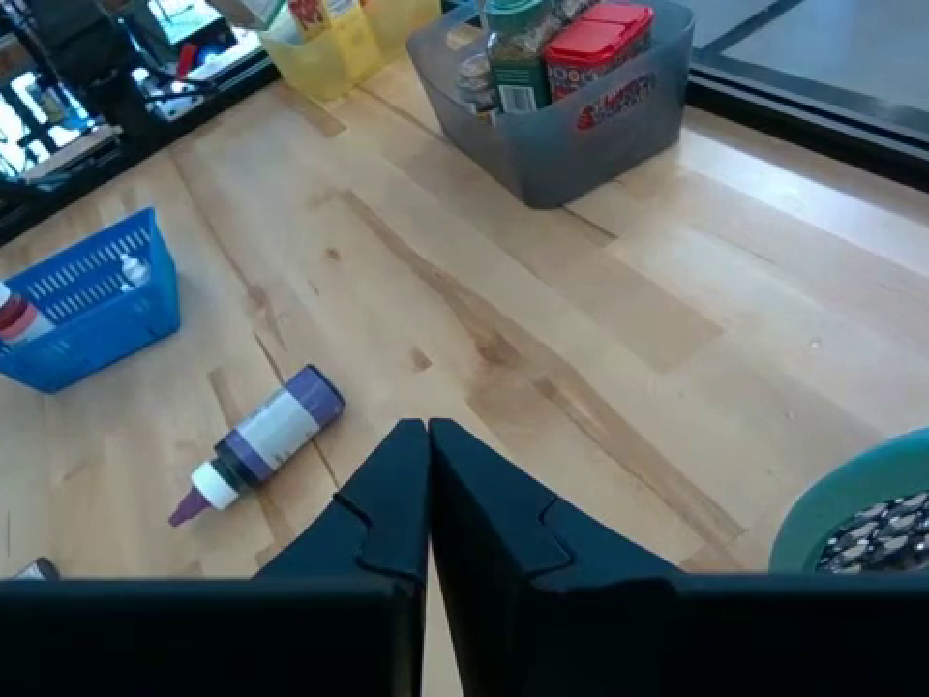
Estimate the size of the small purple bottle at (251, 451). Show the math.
Physical size ~ 12.1 cm
Endpoints: (172, 524), (330, 381)
Apparent size = sqrt((330 - 172)**2 + (524 - 381)**2) = 213 px
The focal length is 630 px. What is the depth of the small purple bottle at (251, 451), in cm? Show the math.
Depth = focal length * physical size / apparent size = 630 * 12.1 / 213 = 35.8 cm
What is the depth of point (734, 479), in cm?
28.2
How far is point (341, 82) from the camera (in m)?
0.663
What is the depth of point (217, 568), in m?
0.347
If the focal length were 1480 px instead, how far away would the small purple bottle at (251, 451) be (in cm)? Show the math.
Depth = focal length * physical size / apparent size = 1480 * 12.1 / 213 = 84.1 cm
